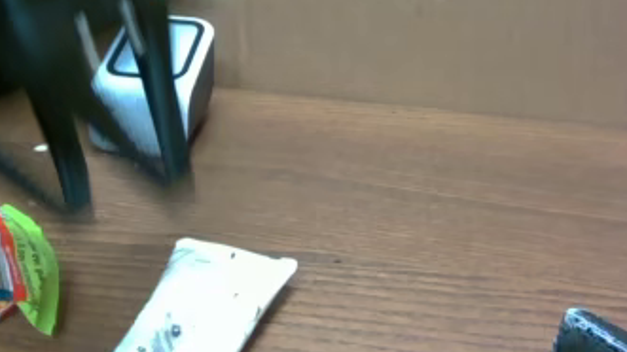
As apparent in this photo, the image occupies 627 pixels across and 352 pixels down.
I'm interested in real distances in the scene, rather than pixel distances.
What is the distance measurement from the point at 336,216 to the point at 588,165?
0.785ft

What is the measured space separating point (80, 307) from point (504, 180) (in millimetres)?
341

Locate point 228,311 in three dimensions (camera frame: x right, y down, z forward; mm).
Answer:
(-47, 73, 338)

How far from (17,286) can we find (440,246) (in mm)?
270

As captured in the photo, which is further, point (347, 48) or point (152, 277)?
point (347, 48)

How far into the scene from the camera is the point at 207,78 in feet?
1.794

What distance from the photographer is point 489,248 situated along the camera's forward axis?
438mm

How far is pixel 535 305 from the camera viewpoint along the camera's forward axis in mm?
392

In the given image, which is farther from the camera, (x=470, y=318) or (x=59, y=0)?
(x=470, y=318)

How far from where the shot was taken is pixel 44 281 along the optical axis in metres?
0.337

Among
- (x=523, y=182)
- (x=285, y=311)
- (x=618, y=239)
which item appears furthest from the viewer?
(x=523, y=182)

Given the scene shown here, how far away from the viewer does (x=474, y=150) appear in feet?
1.848

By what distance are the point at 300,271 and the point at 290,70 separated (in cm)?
29.3

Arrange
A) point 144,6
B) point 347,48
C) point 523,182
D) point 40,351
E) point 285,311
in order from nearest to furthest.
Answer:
point 144,6, point 40,351, point 285,311, point 523,182, point 347,48

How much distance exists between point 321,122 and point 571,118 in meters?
0.247

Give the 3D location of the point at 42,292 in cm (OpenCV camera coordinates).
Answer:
(-15.0, 6.4, 33.2)

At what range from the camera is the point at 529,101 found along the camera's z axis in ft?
2.046

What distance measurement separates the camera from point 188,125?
1.666 feet

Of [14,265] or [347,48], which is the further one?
[347,48]

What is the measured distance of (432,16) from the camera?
0.594 meters

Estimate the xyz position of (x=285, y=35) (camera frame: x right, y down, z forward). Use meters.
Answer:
(-0.030, -0.145, 0.621)

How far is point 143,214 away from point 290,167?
0.434 feet

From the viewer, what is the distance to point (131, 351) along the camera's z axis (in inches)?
11.95
